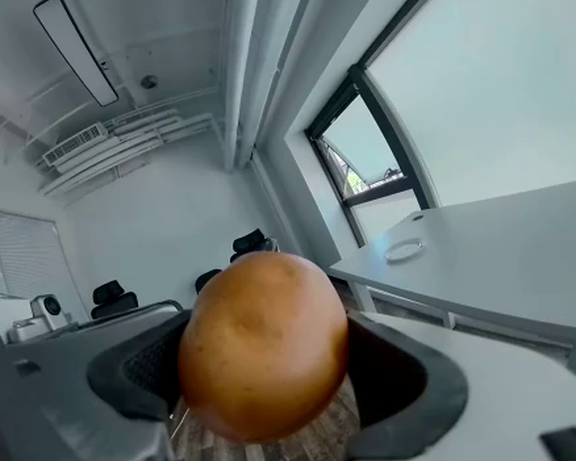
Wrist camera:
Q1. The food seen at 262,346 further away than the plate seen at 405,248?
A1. No

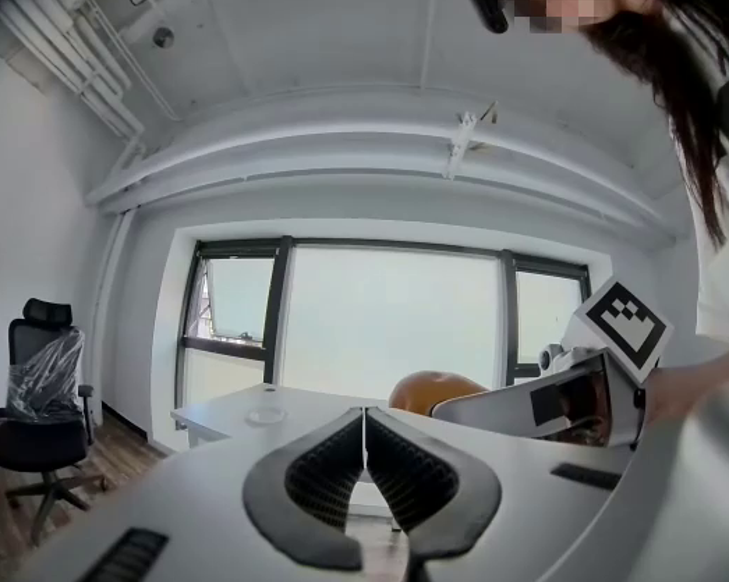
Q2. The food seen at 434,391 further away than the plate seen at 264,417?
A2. No

